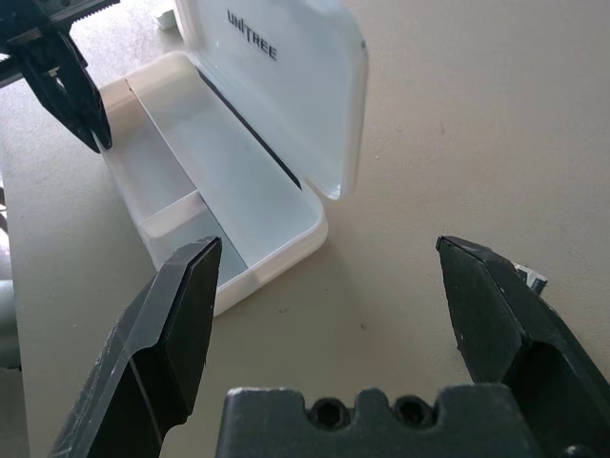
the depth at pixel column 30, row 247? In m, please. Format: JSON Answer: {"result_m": 0.214}
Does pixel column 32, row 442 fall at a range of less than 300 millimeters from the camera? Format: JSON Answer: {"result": true}
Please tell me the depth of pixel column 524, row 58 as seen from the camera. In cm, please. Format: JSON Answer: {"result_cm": 23.4}
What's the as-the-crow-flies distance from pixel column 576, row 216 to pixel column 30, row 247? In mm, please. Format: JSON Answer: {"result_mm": 282}
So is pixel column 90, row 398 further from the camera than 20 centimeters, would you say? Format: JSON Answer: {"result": false}
